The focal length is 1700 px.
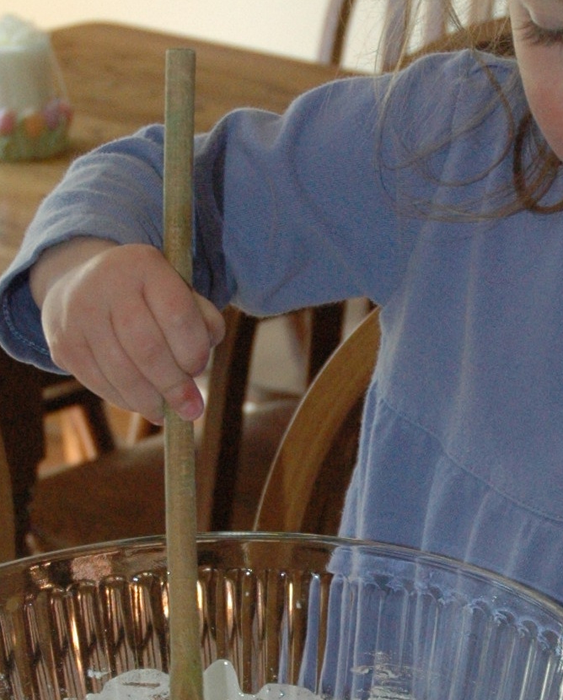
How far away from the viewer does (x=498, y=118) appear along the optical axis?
96 cm

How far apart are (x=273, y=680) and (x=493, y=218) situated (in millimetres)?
316

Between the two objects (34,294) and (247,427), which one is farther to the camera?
(247,427)

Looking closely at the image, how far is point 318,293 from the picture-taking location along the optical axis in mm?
1003

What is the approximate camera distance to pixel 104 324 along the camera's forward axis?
73 cm

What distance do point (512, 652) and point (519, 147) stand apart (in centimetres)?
35

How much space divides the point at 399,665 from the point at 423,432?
0.78ft

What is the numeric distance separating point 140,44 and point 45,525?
791mm

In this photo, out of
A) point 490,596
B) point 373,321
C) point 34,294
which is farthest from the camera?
point 373,321

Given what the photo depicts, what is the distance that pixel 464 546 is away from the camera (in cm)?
92

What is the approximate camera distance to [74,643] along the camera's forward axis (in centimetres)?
73

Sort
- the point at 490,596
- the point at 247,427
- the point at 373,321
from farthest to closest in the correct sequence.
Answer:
the point at 247,427 > the point at 373,321 > the point at 490,596

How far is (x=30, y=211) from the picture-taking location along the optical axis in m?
1.64

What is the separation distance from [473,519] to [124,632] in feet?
0.83

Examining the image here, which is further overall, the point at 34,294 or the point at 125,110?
the point at 125,110

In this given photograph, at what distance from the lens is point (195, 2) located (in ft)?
10.9

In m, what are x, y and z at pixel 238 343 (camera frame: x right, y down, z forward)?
(-0.04, -0.01, 1.61)

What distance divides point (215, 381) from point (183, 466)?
38.9 inches

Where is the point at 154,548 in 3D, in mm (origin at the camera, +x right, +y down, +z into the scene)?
(-54, 85, 730)

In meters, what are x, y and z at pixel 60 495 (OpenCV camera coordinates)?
(-0.22, 0.15, 1.74)

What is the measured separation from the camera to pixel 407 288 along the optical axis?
979 millimetres

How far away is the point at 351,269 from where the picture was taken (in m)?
0.99

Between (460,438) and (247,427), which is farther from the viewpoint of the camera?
(247,427)
